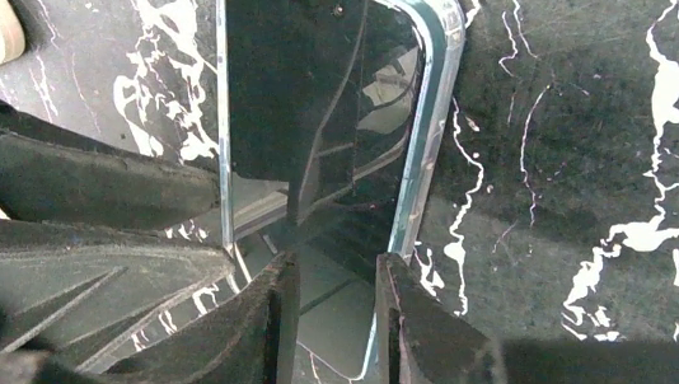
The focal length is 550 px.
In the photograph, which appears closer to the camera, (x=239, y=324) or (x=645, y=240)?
(x=239, y=324)

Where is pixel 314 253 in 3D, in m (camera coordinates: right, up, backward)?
(-0.009, -0.023, -0.205)

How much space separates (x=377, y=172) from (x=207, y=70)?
2.95 inches

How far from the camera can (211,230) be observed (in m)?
0.242

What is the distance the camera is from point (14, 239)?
0.522 feet

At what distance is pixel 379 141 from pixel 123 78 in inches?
4.79

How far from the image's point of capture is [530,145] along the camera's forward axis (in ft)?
0.478

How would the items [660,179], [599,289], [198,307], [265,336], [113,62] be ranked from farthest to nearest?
[198,307], [113,62], [599,289], [660,179], [265,336]

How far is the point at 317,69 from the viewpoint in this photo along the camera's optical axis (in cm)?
16.4

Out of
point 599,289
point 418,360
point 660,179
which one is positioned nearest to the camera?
point 418,360

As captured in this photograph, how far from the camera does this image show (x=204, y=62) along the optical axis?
7.76 inches

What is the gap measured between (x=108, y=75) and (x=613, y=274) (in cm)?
20.3

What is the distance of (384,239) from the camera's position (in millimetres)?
179

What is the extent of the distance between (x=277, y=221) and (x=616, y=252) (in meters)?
0.117

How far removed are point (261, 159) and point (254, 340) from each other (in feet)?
0.377

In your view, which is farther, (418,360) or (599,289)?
(599,289)

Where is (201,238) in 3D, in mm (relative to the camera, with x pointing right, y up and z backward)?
(-62, -21, -252)

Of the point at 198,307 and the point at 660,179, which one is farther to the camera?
the point at 198,307

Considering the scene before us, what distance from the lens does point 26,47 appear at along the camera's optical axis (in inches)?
10.00

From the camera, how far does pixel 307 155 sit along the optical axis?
0.184 metres

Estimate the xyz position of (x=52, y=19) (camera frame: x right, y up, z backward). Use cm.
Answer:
(-11.8, 7.1, -23.3)

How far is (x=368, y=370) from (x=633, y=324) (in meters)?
0.107

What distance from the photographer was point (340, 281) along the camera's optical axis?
0.671 feet
